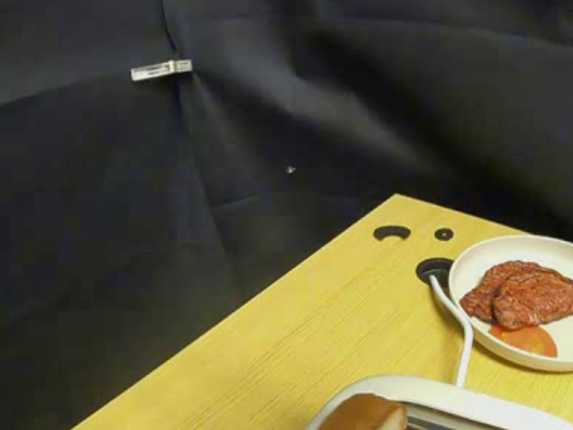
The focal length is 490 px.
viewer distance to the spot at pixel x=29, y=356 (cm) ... 62
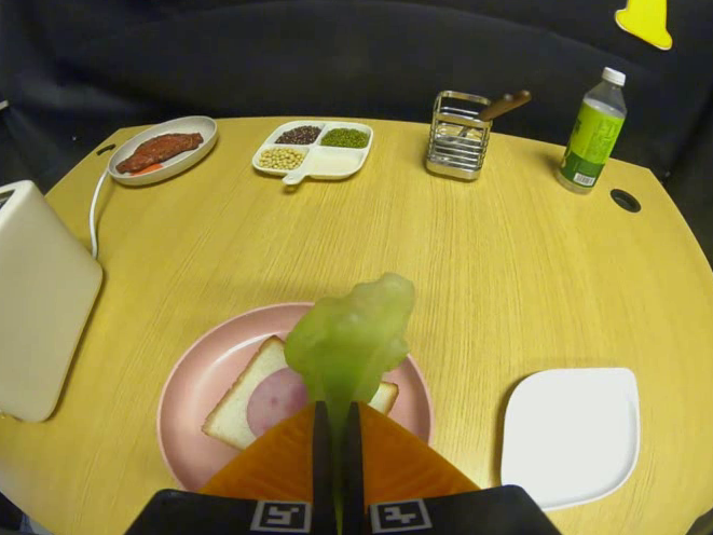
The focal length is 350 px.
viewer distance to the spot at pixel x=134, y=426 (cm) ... 22
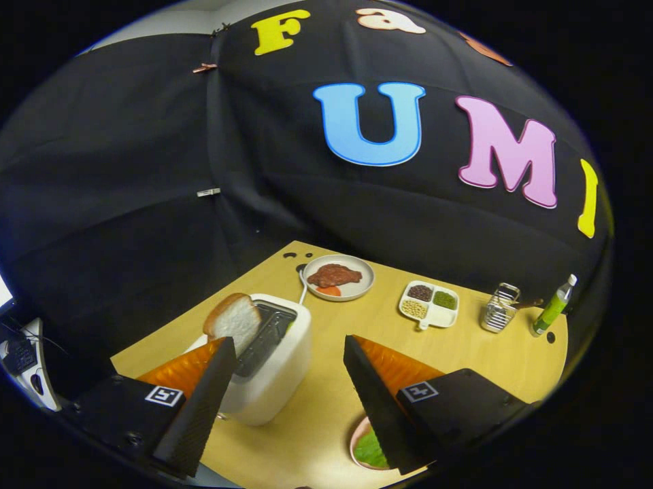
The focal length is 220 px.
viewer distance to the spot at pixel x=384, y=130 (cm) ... 56
